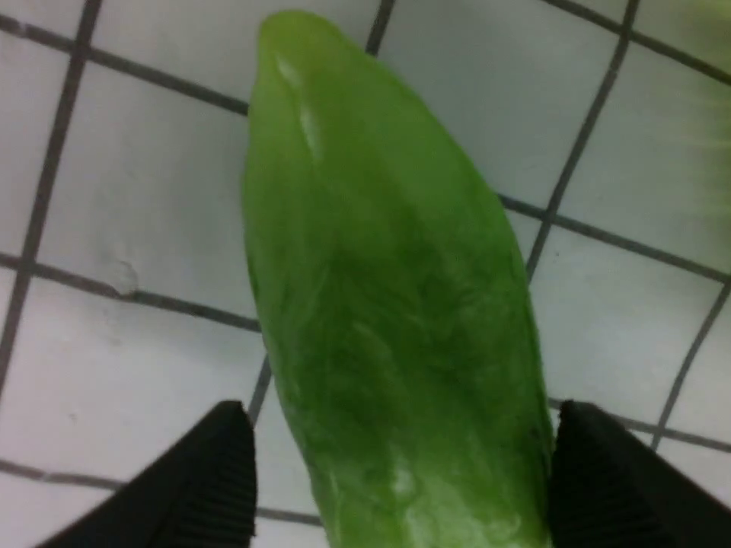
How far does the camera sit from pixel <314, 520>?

6.0in.

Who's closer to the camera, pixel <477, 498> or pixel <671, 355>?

Pixel <477, 498>.

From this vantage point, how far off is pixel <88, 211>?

5.0in.

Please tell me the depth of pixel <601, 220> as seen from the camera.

5.9in.

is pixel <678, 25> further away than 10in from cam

Nope.

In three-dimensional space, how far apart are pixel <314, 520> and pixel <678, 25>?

5.2in.

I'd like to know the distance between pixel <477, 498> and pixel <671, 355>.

3.2in.

